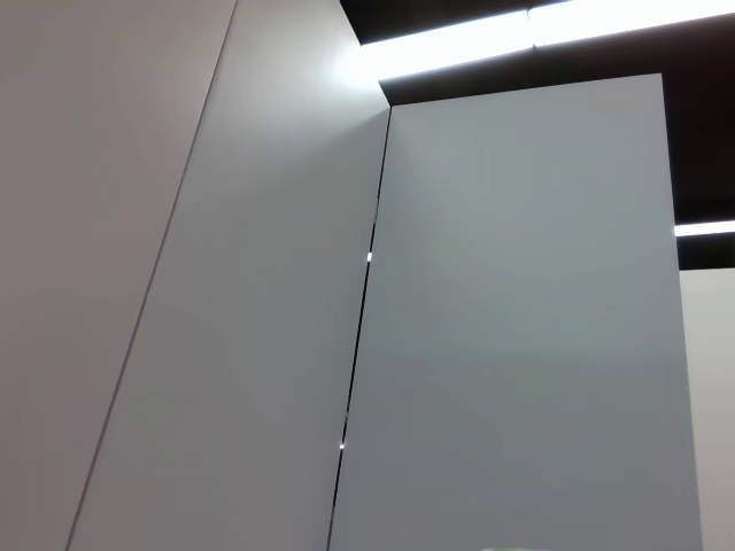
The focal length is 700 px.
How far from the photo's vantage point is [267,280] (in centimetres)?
72.8

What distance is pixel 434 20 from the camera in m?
3.156

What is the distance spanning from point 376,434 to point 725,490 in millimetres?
1927

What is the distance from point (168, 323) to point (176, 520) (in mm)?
157

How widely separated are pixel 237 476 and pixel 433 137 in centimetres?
65.4

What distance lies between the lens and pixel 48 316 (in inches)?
17.74

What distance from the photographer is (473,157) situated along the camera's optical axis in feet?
3.472

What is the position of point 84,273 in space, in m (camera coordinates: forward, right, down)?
(0.481, -0.188, -0.003)

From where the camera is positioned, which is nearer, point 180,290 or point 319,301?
point 180,290

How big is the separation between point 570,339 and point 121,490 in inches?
22.12

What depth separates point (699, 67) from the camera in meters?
3.041

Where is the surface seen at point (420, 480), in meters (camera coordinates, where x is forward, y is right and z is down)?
(0.836, 0.073, 0.241)

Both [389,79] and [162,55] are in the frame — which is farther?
[389,79]

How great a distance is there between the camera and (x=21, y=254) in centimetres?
43.2

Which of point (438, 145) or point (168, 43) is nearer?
point (168, 43)

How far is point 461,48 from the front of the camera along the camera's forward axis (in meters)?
3.160

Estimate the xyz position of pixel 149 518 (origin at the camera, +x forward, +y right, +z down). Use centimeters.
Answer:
(53.1, -15.8, 18.1)

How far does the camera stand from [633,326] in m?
0.841

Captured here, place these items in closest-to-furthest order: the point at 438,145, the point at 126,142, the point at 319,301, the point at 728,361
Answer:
1. the point at 126,142
2. the point at 319,301
3. the point at 438,145
4. the point at 728,361

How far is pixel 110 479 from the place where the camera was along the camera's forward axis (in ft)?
1.623

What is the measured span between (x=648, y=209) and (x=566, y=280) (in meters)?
0.142

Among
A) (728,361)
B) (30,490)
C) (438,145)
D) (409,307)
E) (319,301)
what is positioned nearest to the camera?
(30,490)

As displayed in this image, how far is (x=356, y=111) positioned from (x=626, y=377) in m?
0.514
